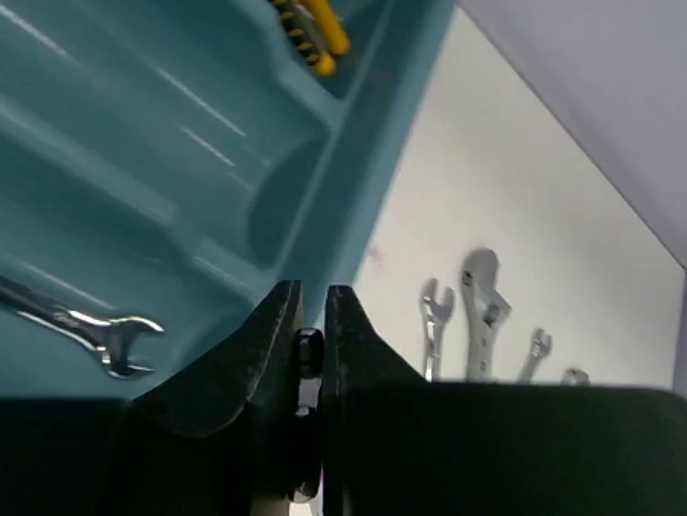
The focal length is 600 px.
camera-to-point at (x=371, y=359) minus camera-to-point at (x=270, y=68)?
-23.5 centimeters
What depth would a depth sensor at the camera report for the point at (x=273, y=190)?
36.9 centimeters
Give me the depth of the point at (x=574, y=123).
67.3 centimeters
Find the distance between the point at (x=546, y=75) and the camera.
61.5 centimeters
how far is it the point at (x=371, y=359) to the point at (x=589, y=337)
66.2 centimeters
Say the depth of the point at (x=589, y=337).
69.2 centimeters
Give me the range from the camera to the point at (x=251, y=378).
8.9 centimeters
